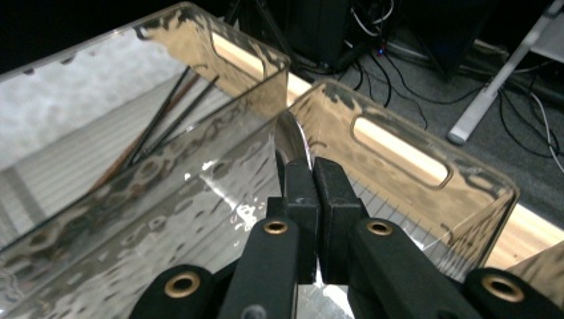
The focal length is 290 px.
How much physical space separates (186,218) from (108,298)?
66mm

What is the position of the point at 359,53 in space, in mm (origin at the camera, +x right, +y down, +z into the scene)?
(376, -511, 1393)

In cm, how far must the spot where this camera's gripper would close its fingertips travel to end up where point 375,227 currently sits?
4.5

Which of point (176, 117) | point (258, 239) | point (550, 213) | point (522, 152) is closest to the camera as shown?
point (258, 239)

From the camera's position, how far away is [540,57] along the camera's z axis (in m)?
1.349

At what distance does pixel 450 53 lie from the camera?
1.190 metres

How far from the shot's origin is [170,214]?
0.588ft

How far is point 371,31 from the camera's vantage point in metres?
1.333

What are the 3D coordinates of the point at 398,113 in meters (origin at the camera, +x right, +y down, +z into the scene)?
(0.501, -0.197, 1.242)

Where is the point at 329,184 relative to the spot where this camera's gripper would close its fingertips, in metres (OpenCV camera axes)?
(0.005, 0.001, -0.027)

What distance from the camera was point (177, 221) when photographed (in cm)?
18.9

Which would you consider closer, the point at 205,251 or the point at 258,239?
the point at 258,239

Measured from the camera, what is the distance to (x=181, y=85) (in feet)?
1.094

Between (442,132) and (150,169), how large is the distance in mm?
1242

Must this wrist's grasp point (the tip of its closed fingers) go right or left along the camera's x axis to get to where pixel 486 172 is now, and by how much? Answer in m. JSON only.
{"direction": "right", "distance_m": 0.120}

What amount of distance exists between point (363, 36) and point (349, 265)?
4.723ft

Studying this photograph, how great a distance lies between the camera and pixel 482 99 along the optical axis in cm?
125.8

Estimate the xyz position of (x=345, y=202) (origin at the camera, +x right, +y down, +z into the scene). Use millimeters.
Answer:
(17, 11, 76)

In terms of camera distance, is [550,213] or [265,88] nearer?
[265,88]

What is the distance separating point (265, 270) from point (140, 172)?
0.156 meters

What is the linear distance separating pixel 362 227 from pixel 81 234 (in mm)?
183

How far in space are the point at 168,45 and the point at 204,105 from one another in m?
0.078

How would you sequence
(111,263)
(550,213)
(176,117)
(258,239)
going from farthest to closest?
(550,213)
(176,117)
(111,263)
(258,239)

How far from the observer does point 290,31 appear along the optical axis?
1332 millimetres

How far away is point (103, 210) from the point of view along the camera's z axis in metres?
0.180

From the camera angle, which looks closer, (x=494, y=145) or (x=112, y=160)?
(x=112, y=160)

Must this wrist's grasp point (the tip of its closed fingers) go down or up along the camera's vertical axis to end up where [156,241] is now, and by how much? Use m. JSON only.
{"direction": "down", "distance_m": 0.046}
